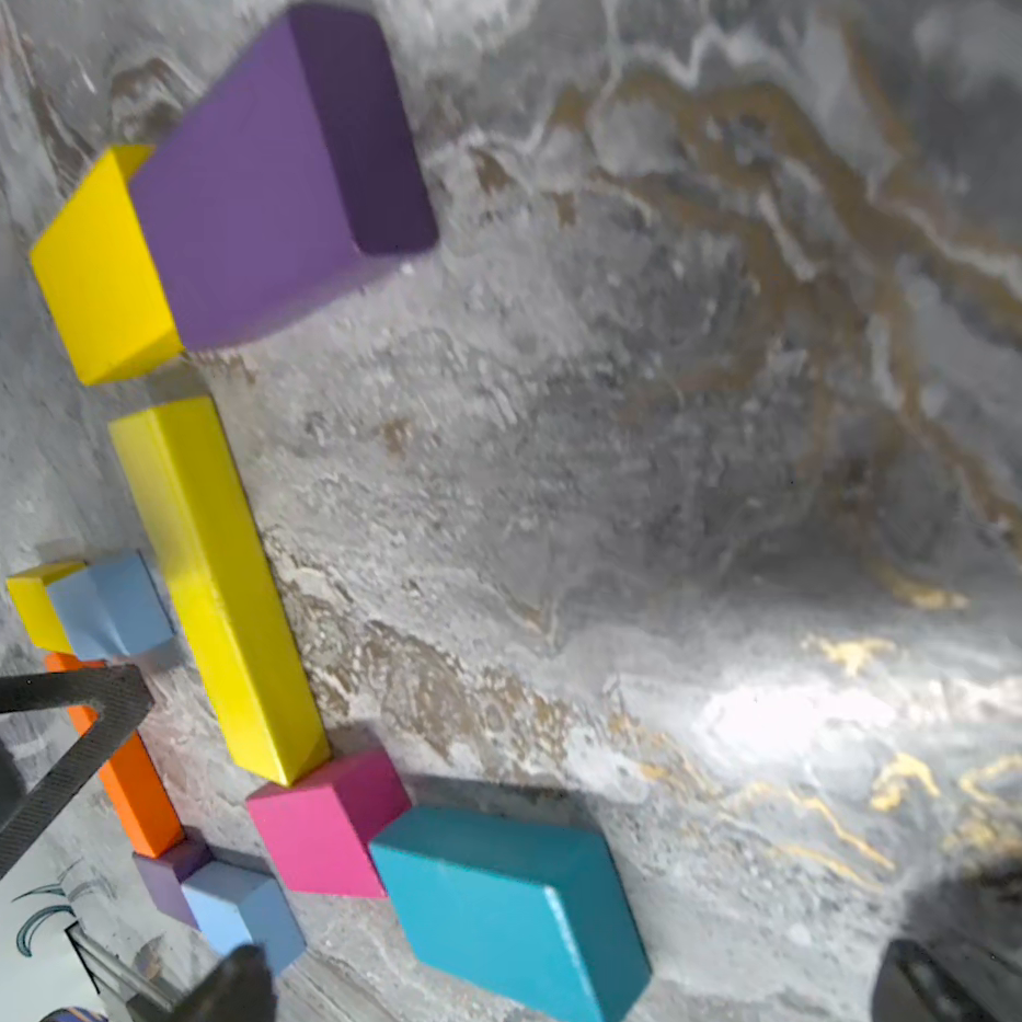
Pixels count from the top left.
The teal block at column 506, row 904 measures 3.7 centimeters across.
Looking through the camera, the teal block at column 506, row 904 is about 13.3 centimeters away.
